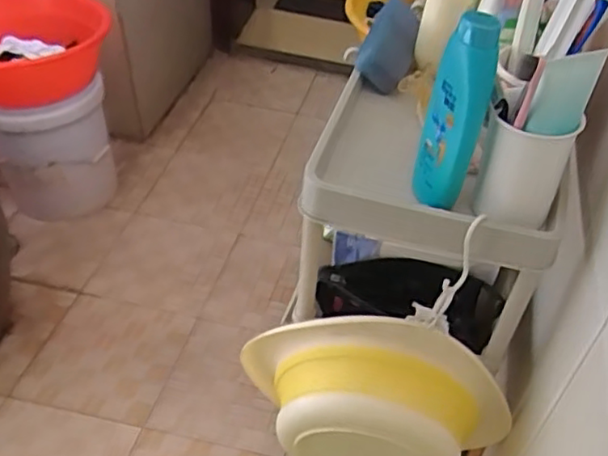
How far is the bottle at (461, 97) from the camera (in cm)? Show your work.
Opposite edges: (484, 11), (432, 208)
Actual size ≈ 16.1 cm
Size in pixels = √((484 - 432)² + (208 - 11)²) = 204 px
Focal length ≈ 630 px
Distance from the camera = focal length · actual size / size in pixels = 630 · 16.1 / 204 = 49.7 cm
